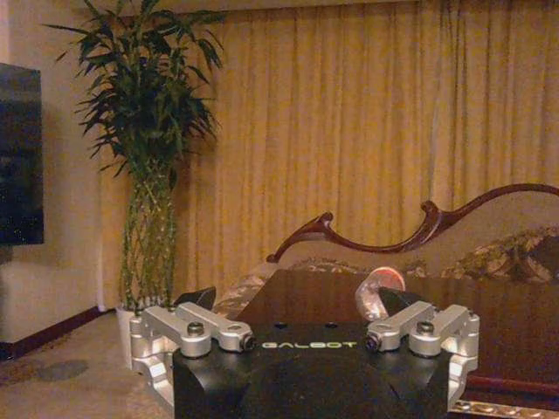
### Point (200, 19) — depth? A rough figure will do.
1.95 metres

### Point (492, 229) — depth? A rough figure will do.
1.77 metres

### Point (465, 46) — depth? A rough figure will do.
2.32 metres

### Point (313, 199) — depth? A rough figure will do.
2.51 metres

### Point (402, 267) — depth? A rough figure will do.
1.72 metres

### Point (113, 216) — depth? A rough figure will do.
2.68 metres

